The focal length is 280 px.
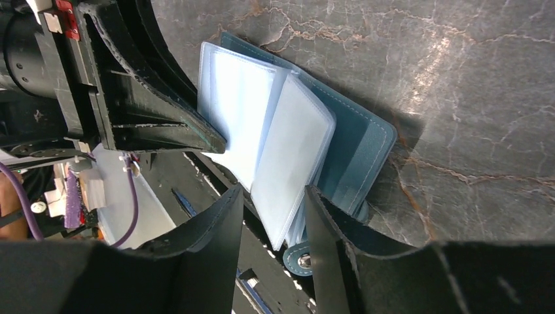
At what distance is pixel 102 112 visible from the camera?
183 millimetres

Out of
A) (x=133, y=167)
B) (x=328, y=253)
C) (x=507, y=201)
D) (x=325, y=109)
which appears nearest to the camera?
(x=328, y=253)

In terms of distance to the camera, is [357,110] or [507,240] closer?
[507,240]

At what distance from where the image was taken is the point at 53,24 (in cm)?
14.6

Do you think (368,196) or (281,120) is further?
(281,120)

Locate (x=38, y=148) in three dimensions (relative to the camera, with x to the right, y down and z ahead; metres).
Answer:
(-0.283, -0.011, 0.333)

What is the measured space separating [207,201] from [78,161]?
599 mm

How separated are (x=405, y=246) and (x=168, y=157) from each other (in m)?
0.330

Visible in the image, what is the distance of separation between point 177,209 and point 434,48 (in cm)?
33.1

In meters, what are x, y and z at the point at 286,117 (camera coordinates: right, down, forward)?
(0.007, -0.025, 0.177)

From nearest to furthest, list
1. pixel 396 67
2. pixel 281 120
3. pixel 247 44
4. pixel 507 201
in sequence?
1. pixel 507 201
2. pixel 396 67
3. pixel 281 120
4. pixel 247 44

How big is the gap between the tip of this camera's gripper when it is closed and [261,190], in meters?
0.053

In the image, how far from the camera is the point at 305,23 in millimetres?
168

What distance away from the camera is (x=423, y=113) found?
13.0cm

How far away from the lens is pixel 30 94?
7.42 inches

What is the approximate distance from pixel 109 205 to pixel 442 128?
75.2 centimetres

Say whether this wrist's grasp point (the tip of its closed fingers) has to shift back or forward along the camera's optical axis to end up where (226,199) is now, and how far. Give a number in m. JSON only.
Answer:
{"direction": "back", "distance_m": 0.030}

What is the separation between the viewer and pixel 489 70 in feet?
0.359

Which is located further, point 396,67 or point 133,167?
point 133,167

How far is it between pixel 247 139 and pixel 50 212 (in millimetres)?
1352

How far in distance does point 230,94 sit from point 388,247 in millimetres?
158

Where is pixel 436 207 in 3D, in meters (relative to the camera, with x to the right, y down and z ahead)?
(0.076, 0.023, 0.134)

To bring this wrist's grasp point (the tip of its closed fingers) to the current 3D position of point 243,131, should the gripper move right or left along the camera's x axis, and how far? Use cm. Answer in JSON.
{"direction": "left", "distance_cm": 2.2}

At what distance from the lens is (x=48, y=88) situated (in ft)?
0.591

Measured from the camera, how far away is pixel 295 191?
166mm

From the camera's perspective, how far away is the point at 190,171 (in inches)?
12.59

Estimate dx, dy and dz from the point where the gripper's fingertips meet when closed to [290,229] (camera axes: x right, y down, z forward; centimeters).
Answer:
(1.0, 2.8, 2.7)
